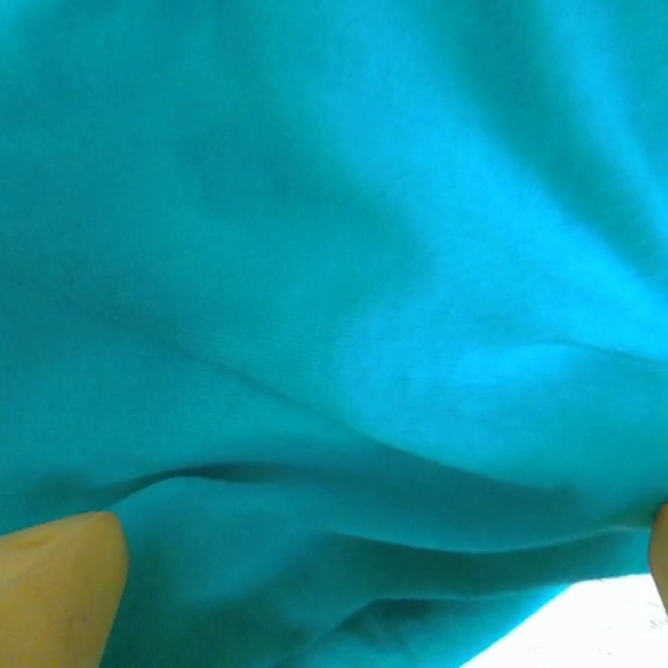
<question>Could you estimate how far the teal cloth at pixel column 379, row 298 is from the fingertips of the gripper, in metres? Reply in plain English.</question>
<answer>The teal cloth at pixel column 379, row 298 sits 0.041 m from the gripper's fingertips.</answer>
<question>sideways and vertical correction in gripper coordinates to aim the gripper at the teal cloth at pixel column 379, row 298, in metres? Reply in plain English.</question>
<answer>Aligning the claw with the teal cloth at pixel column 379, row 298 in gripper coordinates takes 0.001 m left and 0.036 m up.</answer>
